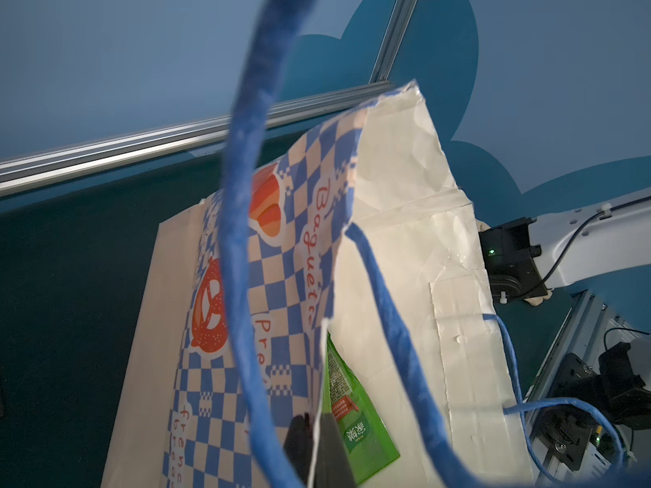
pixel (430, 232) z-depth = 24 centimeters
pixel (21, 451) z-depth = 26 centimeters
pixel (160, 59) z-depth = 42 centimeters
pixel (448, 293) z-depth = 25 centimeters
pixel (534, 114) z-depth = 56 centimeters
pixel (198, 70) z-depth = 46 centimeters
